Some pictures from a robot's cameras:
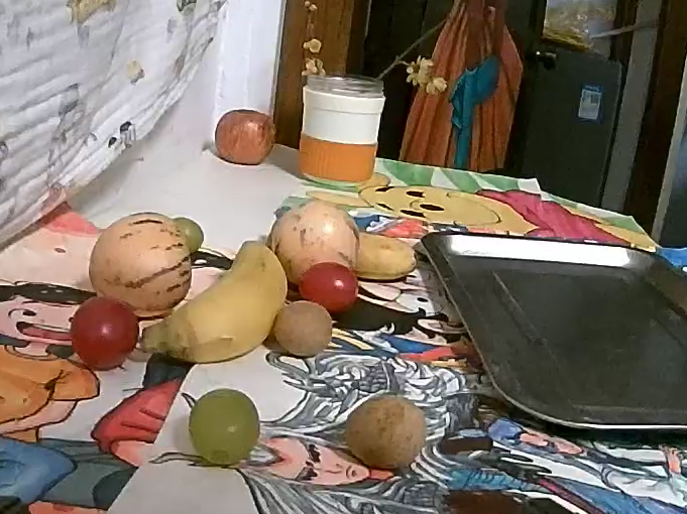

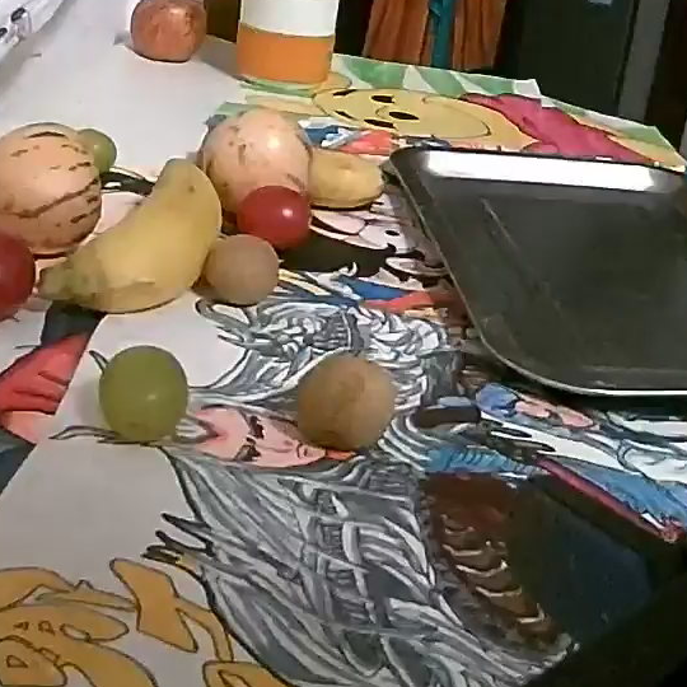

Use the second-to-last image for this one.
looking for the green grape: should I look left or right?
left
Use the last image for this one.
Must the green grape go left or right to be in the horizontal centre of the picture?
right
